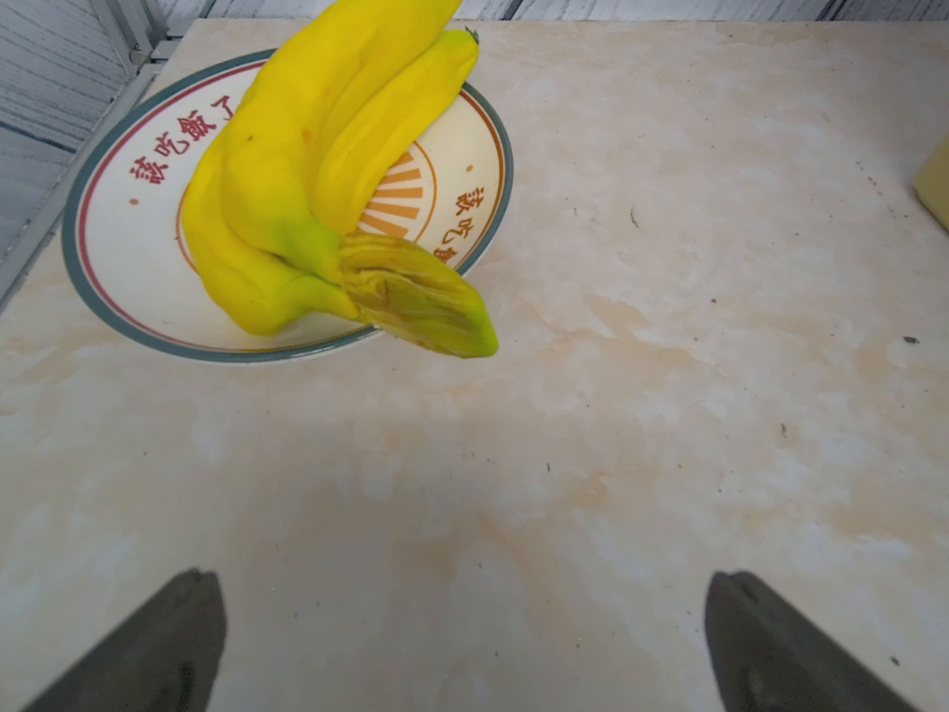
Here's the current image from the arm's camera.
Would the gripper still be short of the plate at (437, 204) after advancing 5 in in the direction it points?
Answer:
yes
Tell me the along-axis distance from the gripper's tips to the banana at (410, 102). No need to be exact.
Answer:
around 8 in
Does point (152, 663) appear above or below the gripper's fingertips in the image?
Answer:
below
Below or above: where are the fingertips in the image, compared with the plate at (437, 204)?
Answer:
below
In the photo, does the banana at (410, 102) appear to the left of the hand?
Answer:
yes
